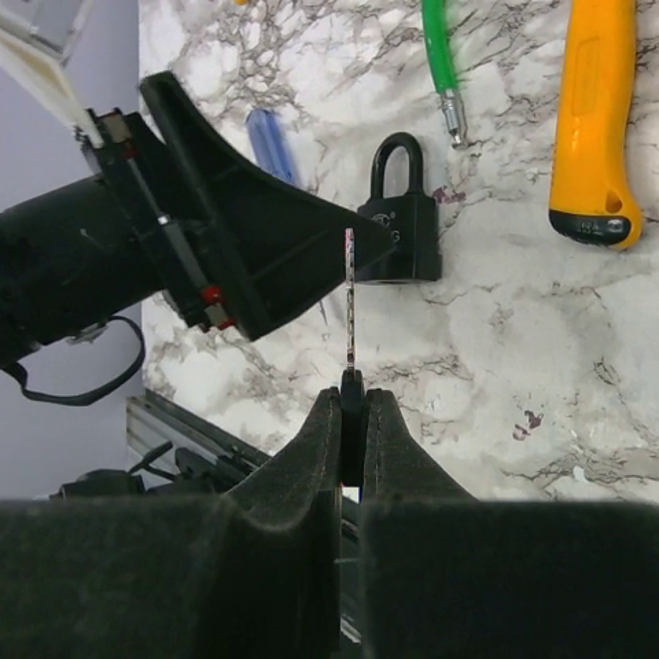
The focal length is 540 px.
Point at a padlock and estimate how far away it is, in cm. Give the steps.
Position in the image: (411, 216)
Edges: (398, 133), (398, 283)
Apparent span = 283 - 133 = 150 px
Physical span ≈ 9.0 cm
Distance from the camera = focal length × physical span / apparent span = 540 × 9.0 / 150 = 32.4 cm
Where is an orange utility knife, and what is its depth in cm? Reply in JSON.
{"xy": [593, 206], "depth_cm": 21.8}
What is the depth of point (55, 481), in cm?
70.6
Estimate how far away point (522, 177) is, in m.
0.269
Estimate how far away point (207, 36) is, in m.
0.521
